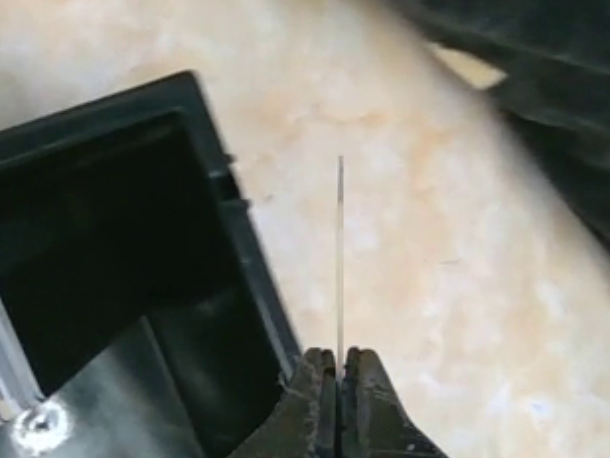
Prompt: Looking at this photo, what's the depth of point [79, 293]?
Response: The distance from the camera to point [79, 293] is 262 mm.

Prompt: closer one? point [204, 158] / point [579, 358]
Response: For point [204, 158] versus point [579, 358], closer to the camera is point [204, 158].

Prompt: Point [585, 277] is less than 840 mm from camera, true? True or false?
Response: True

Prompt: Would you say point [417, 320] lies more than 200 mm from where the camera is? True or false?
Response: True

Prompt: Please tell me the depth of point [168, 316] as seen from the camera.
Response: The distance from the camera to point [168, 316] comes out to 298 mm.

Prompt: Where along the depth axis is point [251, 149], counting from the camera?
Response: From the lens, point [251, 149] is about 345 mm away.

